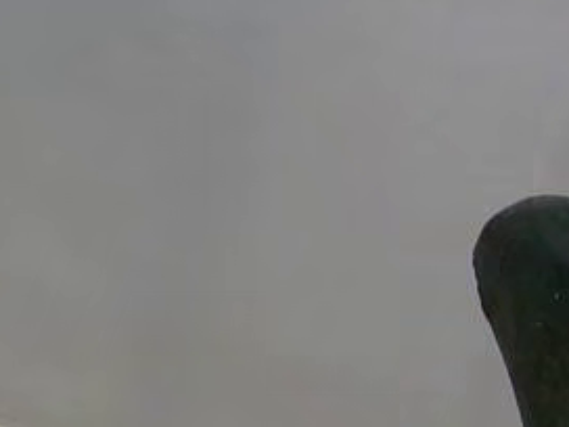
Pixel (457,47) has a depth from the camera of 90.5 cm.
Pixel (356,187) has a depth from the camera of 95.6 cm.
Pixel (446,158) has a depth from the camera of 94.2 cm.
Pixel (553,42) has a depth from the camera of 90.5 cm.
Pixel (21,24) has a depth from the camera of 90.9 cm.
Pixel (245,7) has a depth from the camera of 89.4 cm.
